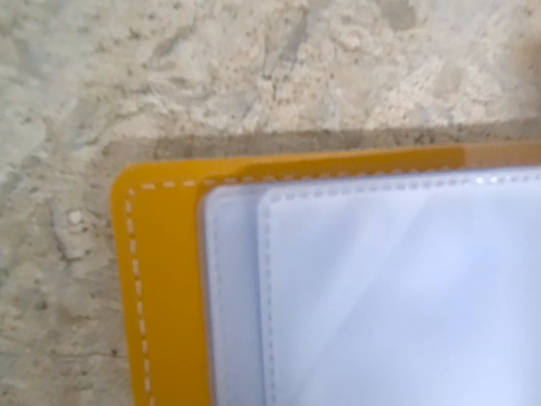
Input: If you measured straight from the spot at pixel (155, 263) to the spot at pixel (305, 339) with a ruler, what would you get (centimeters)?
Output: around 3 centimetres
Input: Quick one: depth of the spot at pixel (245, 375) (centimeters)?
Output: around 8 centimetres
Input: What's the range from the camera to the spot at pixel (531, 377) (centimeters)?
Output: around 9 centimetres
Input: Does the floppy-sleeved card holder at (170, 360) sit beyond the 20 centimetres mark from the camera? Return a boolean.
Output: false
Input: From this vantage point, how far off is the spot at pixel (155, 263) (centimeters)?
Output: around 8 centimetres
